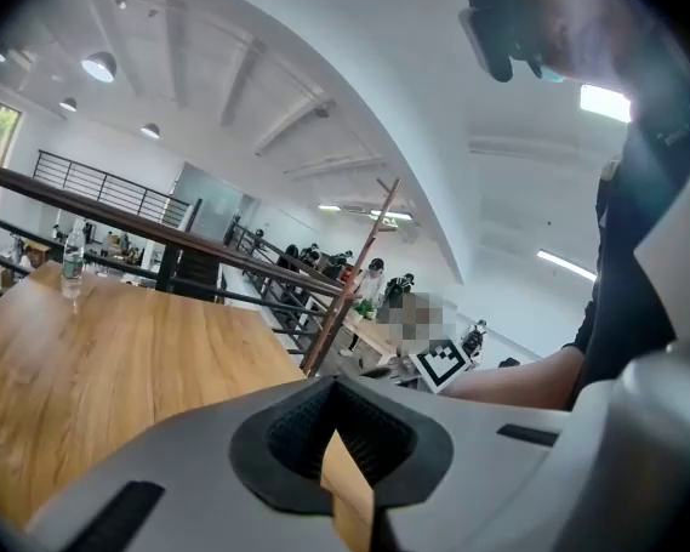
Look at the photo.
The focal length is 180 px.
[request] Taking depth into account, what's the distance between the surface at x=483, y=206 and the surface at x=369, y=323?
Options: 2.9 meters | 5.5 meters
[reply] 2.9 meters
[request] How far is the surface at x=238, y=174 from where the picture was taken?
Options: 8.4 meters | 4.5 meters
[reply] 4.5 meters
[request] Estimate the distance between the camera and the surface at x=224, y=225.
Options: 10.3 meters | 2.3 meters | 4.9 meters
[reply] 4.9 meters
[request] Out of the surface at x=320, y=148 and the surface at x=369, y=323, which one is the farther away?
Options: the surface at x=369, y=323 | the surface at x=320, y=148
[reply] the surface at x=320, y=148
[request] Report the depth value at the surface at x=483, y=206.
Options: 2.7 meters | 1.4 meters
[reply] 2.7 meters
[request] How far is the surface at x=204, y=200 from me, looking through this camera?
Options: 2.7 meters | 4.3 meters
[reply] 4.3 meters
[request] Using depth, how far is the surface at x=492, y=307 from the surface at x=224, y=225?
Options: 7.3 meters | 4.6 meters
[reply] 7.3 meters
